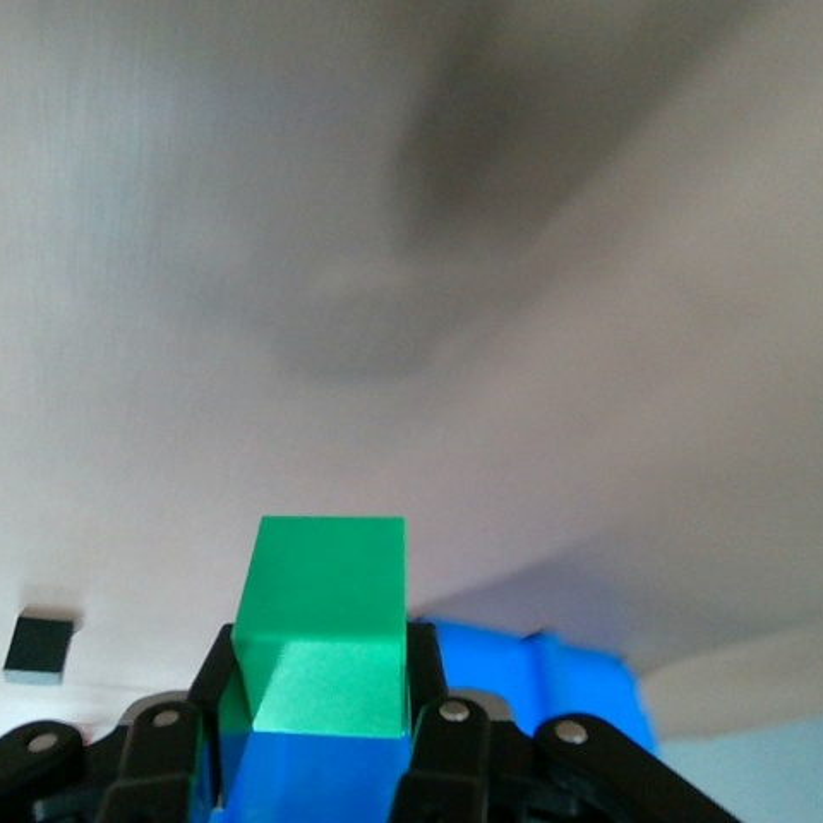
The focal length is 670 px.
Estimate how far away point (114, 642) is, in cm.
51.0
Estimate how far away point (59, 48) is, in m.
0.15
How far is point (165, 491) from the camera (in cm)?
31.4
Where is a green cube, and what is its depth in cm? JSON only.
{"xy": [319, 630], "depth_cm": 13.6}
